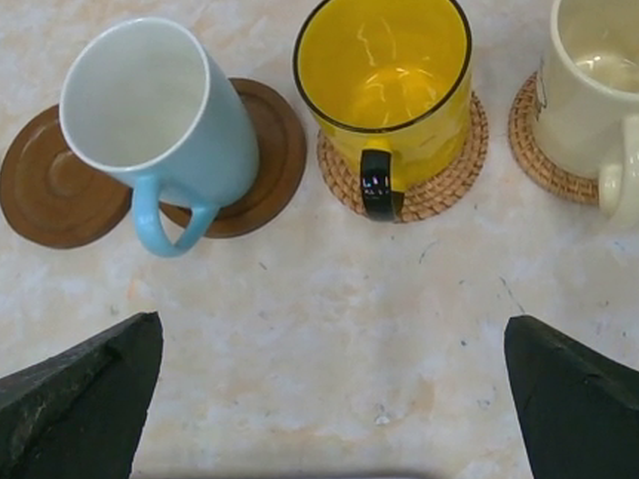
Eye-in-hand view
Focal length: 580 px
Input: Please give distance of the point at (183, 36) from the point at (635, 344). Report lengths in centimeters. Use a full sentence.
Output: The direct distance between the point at (183, 36) and the point at (635, 344) works out to 28.5 cm.
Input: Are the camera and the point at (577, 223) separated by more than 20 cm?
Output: Yes.
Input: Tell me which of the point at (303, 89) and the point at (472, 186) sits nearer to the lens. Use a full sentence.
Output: Out of the point at (303, 89) and the point at (472, 186), closest to the camera is the point at (303, 89).
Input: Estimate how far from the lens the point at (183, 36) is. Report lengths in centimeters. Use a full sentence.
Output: Looking through the camera, the point at (183, 36) is about 29.2 cm away.
